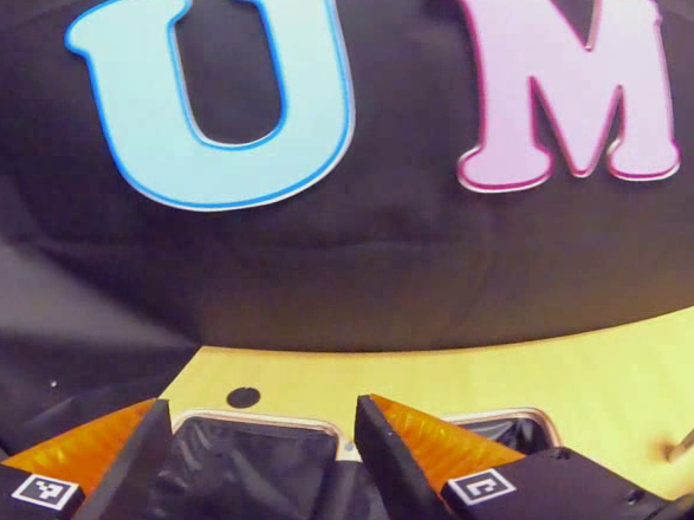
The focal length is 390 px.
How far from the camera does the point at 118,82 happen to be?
0.967 ft

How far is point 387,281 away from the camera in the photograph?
452 millimetres

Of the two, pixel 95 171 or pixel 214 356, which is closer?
pixel 95 171

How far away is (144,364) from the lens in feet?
1.900

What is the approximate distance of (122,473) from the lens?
0.082 m

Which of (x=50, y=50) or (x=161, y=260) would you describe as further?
(x=161, y=260)

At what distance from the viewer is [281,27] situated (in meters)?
0.279

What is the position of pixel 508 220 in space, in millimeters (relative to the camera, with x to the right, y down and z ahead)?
(184, -45, 396)

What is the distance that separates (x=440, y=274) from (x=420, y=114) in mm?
209

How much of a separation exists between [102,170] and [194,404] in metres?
0.394

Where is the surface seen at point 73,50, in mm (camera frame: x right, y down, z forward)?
(-282, -259, 268)

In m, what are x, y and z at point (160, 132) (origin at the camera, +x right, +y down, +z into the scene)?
(-0.187, -0.148, 0.331)

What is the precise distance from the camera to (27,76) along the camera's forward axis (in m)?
0.281

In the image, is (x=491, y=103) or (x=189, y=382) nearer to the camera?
(x=491, y=103)

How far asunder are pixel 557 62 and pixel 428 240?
0.861 ft

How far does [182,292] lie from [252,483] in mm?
304

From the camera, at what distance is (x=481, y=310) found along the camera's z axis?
0.474 m

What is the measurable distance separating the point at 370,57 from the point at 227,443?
491mm

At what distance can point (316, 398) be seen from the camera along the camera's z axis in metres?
0.505

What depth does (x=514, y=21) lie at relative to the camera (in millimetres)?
270

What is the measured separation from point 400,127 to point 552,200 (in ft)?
0.651
